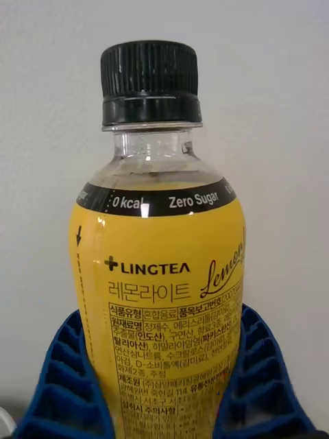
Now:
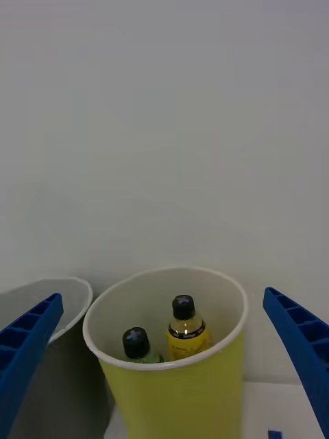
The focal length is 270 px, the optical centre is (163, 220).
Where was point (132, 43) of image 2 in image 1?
out of view
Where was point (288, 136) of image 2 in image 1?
out of view
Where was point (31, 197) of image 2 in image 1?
out of view
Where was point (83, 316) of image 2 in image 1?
out of view
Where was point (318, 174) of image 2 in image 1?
out of view
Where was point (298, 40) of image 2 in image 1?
out of view
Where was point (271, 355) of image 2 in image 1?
out of view
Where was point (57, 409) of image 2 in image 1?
out of view
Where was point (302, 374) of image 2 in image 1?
on the gripper
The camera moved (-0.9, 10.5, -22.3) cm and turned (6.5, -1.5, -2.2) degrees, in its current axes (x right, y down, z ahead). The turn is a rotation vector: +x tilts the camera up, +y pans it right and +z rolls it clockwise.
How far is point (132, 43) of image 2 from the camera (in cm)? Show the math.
Match in image 1: out of view, so can't triangulate
Depth by eye ≈ 37.0 cm
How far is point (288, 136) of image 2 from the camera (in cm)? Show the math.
Match in image 1: out of view, so can't triangulate
Depth by eye ≈ 35.2 cm
